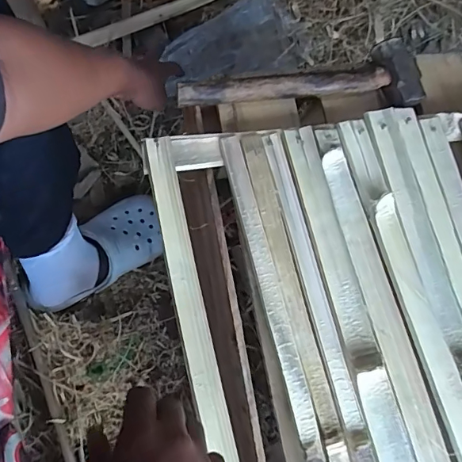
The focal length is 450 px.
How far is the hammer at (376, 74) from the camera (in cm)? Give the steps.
Opposite edges: (177, 87), (423, 87)
Real span across the line of sight ≈ 26.8 cm
Span in the image = 423 - 177 = 246 px
Depth = focal length · real span / span in the image = 450 · 26.8 / 246 = 49.0 cm
